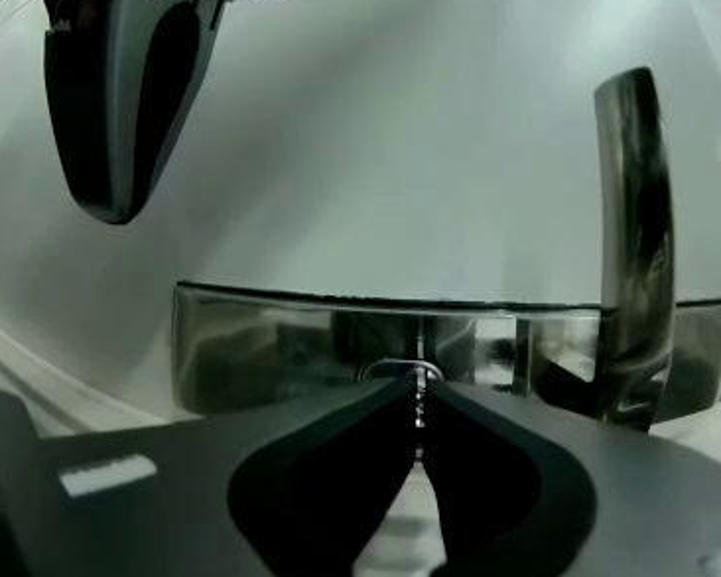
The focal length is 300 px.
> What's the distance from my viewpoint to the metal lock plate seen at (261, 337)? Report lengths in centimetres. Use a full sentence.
Along the camera's viewing axis, the metal lock plate seen at (261, 337) is 15.3 centimetres out.
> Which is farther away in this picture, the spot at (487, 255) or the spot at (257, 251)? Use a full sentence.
Of the spot at (487, 255) and the spot at (257, 251), the more remote from the camera is the spot at (257, 251).
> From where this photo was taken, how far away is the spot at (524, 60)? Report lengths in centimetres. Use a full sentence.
The camera sees the spot at (524, 60) at a depth of 12.1 centimetres.
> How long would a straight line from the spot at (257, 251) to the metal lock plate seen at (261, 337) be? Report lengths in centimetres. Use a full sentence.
A string stretched from the spot at (257, 251) to the metal lock plate seen at (261, 337) would measure 4.5 centimetres.
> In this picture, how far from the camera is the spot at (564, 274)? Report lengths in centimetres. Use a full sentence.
The picture puts the spot at (564, 274) at a depth of 12.7 centimetres.
